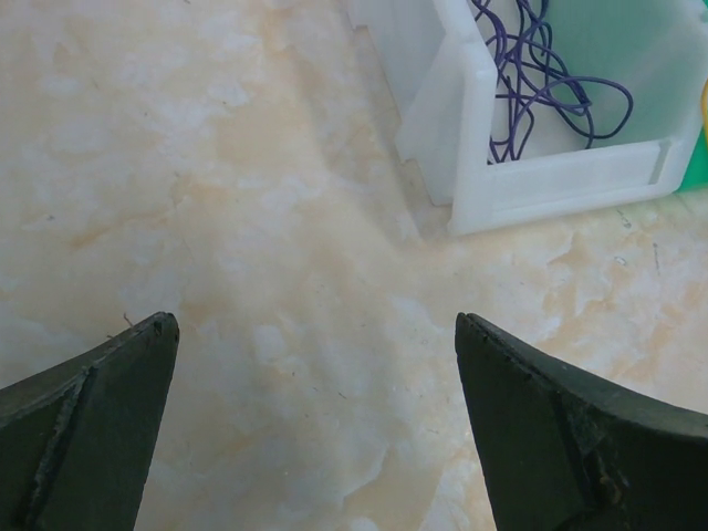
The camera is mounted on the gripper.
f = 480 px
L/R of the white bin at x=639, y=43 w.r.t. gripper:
Right.
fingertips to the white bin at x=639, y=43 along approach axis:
14 cm.
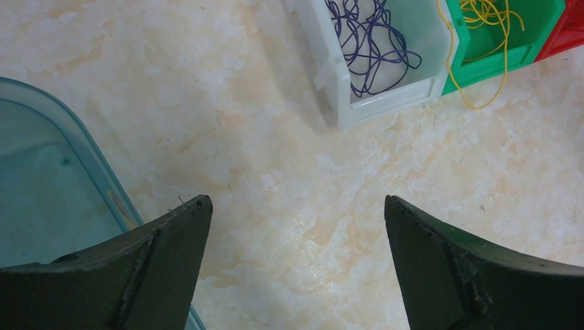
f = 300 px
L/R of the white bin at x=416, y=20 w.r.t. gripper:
Right.
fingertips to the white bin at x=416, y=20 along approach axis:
22 cm.
